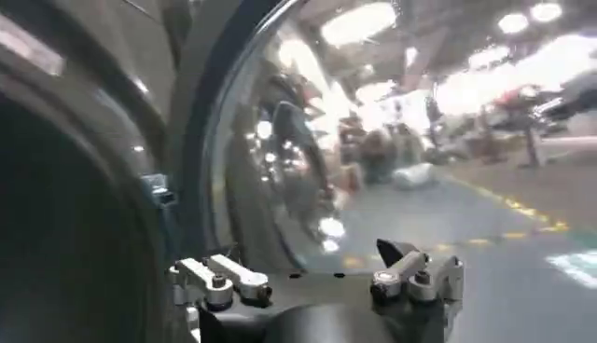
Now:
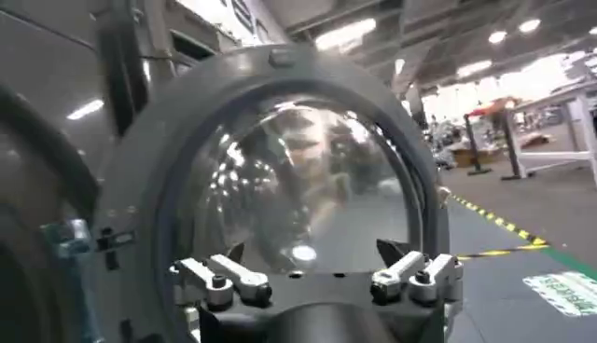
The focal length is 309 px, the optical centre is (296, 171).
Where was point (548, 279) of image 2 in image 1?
[574, 258]
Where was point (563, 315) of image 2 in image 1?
[587, 289]
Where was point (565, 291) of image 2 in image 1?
[590, 268]
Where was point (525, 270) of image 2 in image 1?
[547, 251]
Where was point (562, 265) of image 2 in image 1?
[584, 245]
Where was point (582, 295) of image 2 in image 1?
out of view
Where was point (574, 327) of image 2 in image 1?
out of view
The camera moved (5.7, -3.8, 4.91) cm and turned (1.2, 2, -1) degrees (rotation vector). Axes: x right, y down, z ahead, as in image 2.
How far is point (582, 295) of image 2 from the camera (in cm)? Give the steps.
Same point in image 1: out of view, so can't triangulate
Depth by eye ≈ 111.0 cm
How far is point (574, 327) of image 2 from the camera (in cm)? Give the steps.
Same point in image 1: out of view, so can't triangulate
Depth by eye ≈ 95.0 cm
